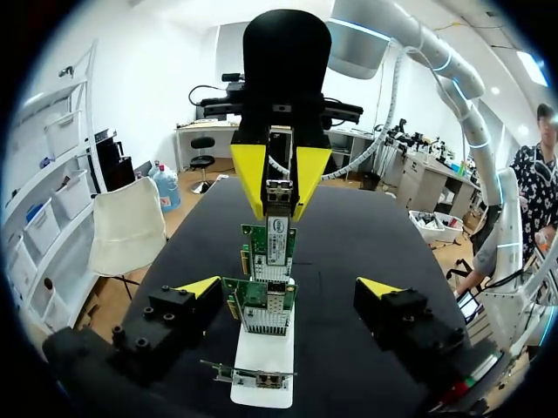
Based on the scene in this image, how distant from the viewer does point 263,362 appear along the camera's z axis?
18.5 cm

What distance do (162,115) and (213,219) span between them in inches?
95.72

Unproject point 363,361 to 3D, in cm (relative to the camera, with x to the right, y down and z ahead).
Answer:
(11.3, 22.3, 18.9)

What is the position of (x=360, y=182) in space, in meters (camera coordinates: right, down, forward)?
(1.118, -0.470, 2.632)

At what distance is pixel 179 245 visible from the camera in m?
0.358

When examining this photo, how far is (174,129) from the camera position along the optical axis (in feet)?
6.892

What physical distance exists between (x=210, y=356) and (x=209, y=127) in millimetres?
2555

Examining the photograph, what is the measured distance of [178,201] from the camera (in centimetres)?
175.2

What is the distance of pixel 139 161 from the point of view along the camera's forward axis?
1.627m

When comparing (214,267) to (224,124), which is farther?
(224,124)

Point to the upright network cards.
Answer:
[270,248]

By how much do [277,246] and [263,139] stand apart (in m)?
0.080

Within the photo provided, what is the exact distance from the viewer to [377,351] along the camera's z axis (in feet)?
0.658

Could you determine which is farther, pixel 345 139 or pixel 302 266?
pixel 345 139

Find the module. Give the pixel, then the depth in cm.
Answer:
(279, 193), 11.4 cm

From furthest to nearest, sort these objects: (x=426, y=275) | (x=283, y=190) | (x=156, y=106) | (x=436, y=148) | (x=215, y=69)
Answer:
(x=215, y=69)
(x=436, y=148)
(x=156, y=106)
(x=426, y=275)
(x=283, y=190)

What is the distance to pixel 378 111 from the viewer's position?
93.71 inches

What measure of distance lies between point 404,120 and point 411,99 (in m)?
1.065

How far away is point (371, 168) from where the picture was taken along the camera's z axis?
2.557m
